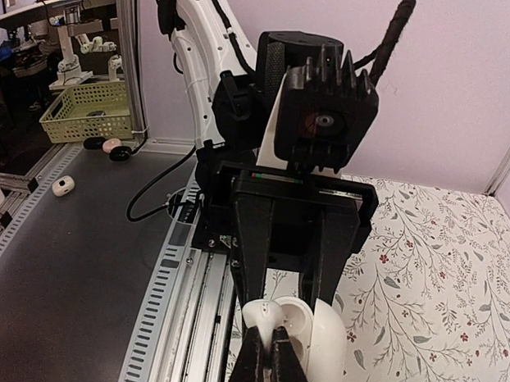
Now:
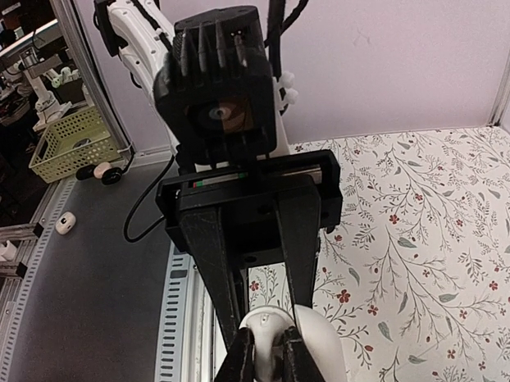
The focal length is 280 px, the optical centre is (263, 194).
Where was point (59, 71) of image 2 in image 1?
[91, 39]
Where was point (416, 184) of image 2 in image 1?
[409, 232]
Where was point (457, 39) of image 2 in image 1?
[474, 109]
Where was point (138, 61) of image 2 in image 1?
[190, 48]
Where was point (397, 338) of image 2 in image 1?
[369, 368]
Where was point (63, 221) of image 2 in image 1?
[61, 184]
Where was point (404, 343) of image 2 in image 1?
[375, 374]
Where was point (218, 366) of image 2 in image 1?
[193, 361]
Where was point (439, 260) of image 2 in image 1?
[419, 304]
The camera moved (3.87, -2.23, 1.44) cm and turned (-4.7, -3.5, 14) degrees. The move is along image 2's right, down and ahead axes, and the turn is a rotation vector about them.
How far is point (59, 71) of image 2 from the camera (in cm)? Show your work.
Match in image 1: (91, 39)
Lens distortion: too large to triangulate
Depth by eye ≈ 81.1 cm
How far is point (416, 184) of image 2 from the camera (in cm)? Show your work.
Match in image 1: (409, 232)
Lens distortion: too large to triangulate
Depth by eye ≈ 47.4 cm
